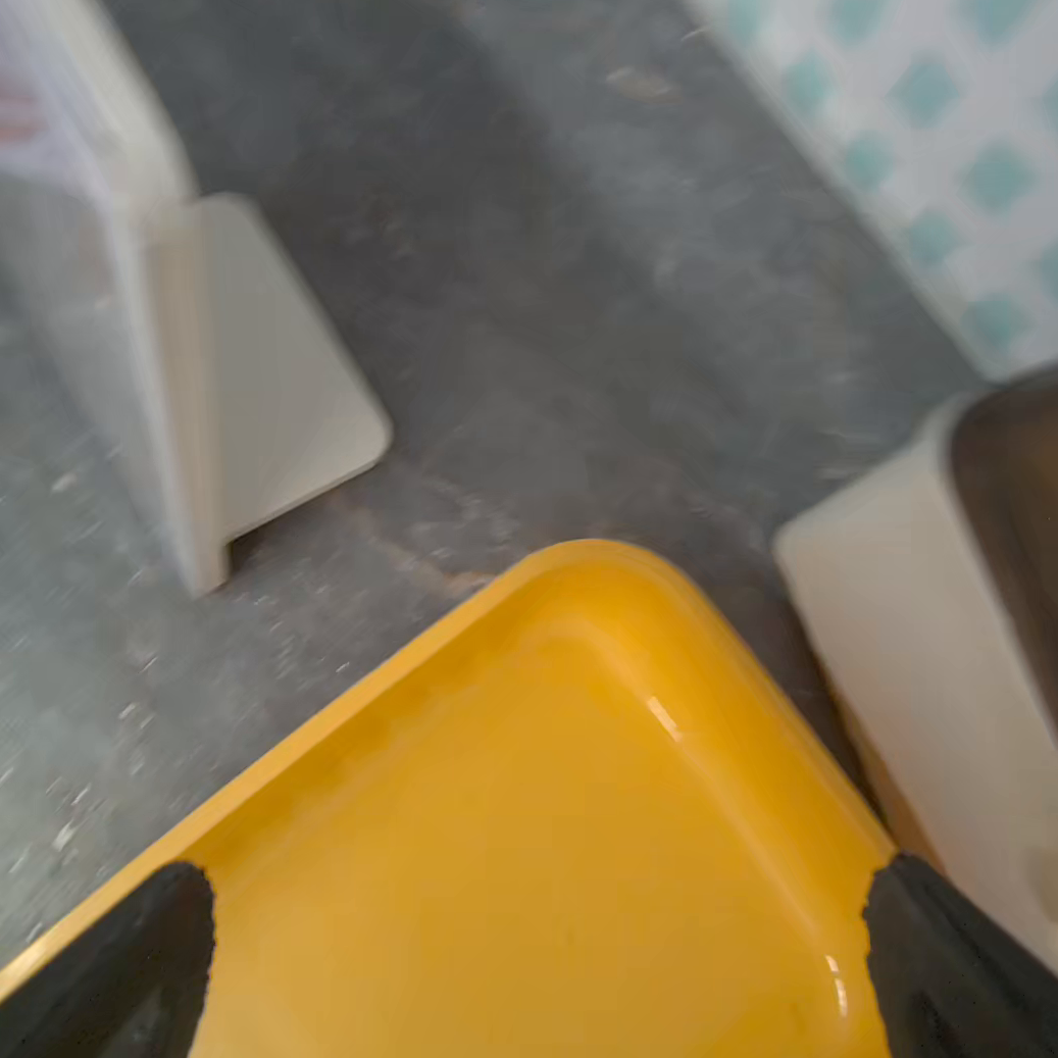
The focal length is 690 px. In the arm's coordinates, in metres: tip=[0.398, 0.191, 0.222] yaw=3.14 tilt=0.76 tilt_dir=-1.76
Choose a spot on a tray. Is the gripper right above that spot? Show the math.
Tray: pixel (527, 834)
Where the gripper would land: (454, 797)
Gap right in the picture: about 0.032 m
Gap up in the picture: about -0.014 m
Picture right, in the arm's axes = (cos(yaw), sin(yaw)) = (cos(3.14), sin(3.14)) = (-1.000, 0.002)
Picture up, in the arm's axes = (-sin(yaw), cos(yaw)) = (-0.002, -1.000)
Move = gap right * picture right + gap up * picture up = 0.032 * (-1.000, 0.002) + (-0.014) * (-0.002, -1.000) = (-0.032, 0.014) m
Target = tip + move = (0.398, 0.191) + (-0.032, 0.014) = (0.366, 0.205) m
Distance to move = sqrt((-0.032)^2 + 0.014^2) = 0.035 m
Lined up (within 0.02 m)? 0.035 >= 0.02, so no
